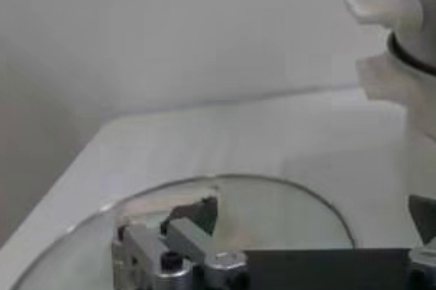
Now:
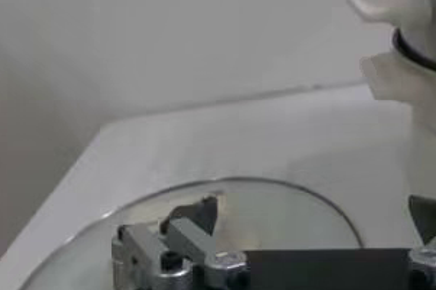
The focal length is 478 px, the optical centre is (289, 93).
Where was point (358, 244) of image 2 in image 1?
[351, 242]
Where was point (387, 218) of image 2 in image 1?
[381, 216]
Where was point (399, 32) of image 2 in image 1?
[393, 35]
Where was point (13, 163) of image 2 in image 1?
[17, 157]
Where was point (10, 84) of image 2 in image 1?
[16, 79]
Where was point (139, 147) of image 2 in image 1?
[140, 143]
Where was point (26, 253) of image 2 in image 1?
[27, 242]
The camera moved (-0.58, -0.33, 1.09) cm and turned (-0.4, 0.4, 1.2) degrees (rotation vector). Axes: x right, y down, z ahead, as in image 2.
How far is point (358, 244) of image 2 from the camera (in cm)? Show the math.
In image 1: (351, 242)
Lens distortion: small
Without the rotation = (351, 242) rotated by (0.4, -0.4, -1.2) degrees = (351, 237)
Shift in x = 351 - 358 = -7 px, too small to triangulate
Depth by eye ≈ 38.9 cm
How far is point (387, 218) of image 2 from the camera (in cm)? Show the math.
In image 1: (381, 216)
Lens distortion: small
Without the rotation = (381, 216) rotated by (0.4, -0.4, -1.2) degrees = (380, 210)
Shift in y = 210 - 218 = -8 px, too small to triangulate
Depth by eye ≈ 42.3 cm
